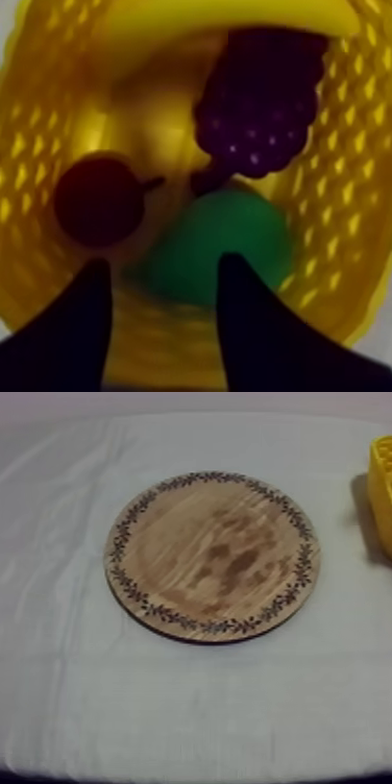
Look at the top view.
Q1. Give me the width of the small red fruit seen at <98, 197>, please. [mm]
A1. roughly 51 mm

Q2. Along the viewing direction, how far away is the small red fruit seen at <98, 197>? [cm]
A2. The small red fruit seen at <98, 197> sits about 24.8 cm away.

